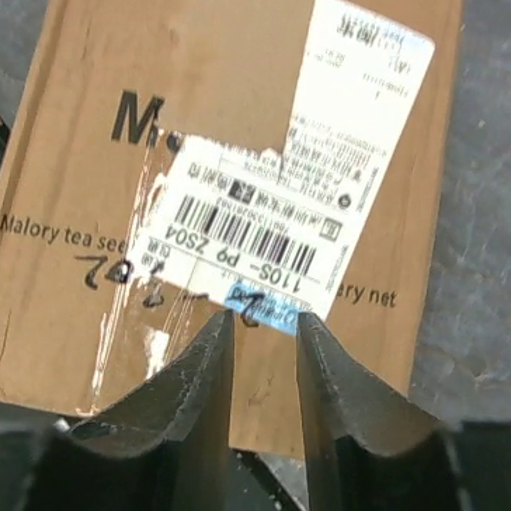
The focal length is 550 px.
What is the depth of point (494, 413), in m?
0.29
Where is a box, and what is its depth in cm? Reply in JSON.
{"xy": [180, 20], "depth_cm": 21.8}
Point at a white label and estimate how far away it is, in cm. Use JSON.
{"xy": [251, 230], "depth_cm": 20.5}
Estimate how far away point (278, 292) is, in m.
0.20
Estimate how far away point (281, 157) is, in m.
0.21
